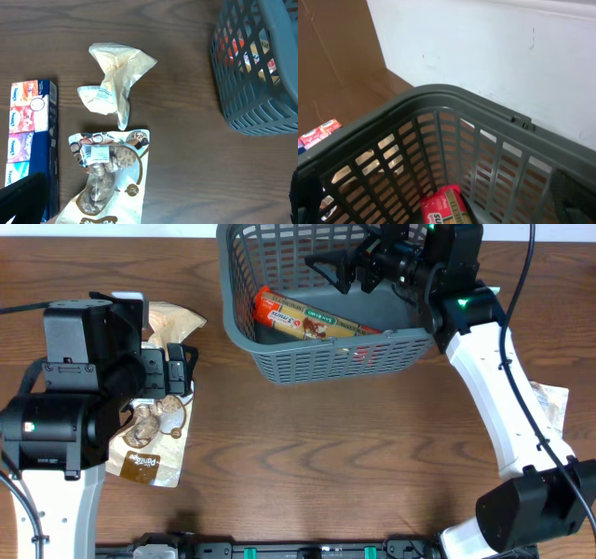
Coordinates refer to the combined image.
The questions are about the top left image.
Operator: Is the crumpled cream paper bag at column 114, row 78 positioned to the left or right of the gripper in this frame?
Robot: Left!
Operator: How far ahead, along the approach direction, is the crumpled cream paper bag at column 114, row 78 from the gripper fingers (centimeters)?
Robot: Estimated 31.7 cm.
